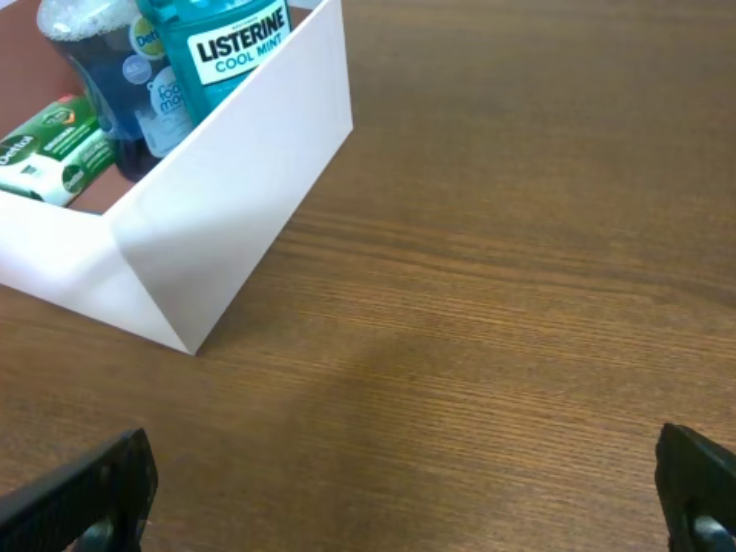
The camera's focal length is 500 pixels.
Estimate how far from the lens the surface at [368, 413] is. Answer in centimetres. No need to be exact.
About 22 centimetres from the camera.
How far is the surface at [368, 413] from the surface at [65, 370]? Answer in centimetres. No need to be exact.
Roughly 15 centimetres in a straight line.
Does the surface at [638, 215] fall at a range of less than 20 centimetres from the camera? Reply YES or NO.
NO.
